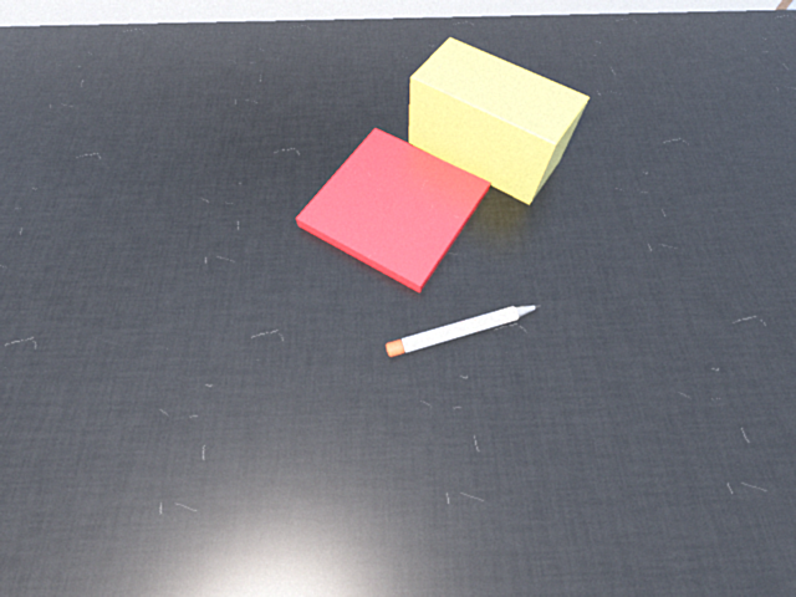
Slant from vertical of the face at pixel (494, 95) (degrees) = 90
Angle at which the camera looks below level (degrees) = 65
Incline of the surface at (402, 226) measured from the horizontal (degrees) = 0
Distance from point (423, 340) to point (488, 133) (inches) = 5.6
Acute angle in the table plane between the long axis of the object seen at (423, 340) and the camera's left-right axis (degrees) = 17
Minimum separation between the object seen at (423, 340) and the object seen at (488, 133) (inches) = 3.2
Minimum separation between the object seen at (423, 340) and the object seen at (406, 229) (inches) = 1.1
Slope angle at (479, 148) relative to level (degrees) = 90
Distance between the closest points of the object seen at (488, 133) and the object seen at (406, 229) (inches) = 0.2
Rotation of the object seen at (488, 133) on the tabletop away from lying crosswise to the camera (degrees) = 35
